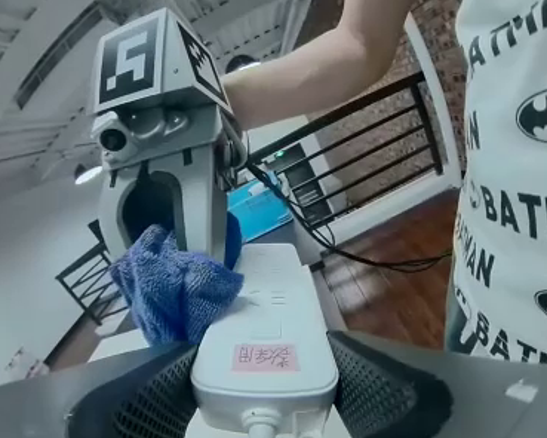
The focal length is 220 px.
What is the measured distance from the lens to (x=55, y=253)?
2833 millimetres

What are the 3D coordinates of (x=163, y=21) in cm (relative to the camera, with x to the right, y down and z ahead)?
(-6.4, -12.2, 10.0)

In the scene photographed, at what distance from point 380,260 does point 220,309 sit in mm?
1557

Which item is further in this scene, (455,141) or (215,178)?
(455,141)

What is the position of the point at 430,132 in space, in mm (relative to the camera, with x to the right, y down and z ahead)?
(1307, -700, 1601)

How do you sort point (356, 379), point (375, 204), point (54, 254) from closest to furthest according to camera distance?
point (356, 379), point (375, 204), point (54, 254)

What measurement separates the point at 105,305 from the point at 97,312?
0.167 metres

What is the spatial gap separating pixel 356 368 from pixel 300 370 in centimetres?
2.1

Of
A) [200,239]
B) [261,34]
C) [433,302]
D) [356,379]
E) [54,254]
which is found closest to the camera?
[356,379]

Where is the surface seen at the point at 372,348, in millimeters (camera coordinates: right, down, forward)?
(38, 48, 74)

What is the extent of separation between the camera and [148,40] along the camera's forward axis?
103 mm

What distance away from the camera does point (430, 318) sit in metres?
0.919

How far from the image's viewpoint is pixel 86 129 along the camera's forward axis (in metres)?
2.809

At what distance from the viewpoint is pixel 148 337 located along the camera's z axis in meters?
0.101

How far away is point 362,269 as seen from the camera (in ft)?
4.824

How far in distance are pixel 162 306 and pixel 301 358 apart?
0.220 feet

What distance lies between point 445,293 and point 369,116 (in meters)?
1.843

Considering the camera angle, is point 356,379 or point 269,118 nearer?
point 356,379

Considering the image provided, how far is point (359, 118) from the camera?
2.113m

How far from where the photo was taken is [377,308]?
45.26 inches

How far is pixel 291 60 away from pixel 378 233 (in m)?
1.704

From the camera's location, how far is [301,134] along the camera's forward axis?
1.585m

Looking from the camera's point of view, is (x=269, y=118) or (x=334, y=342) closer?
(x=334, y=342)
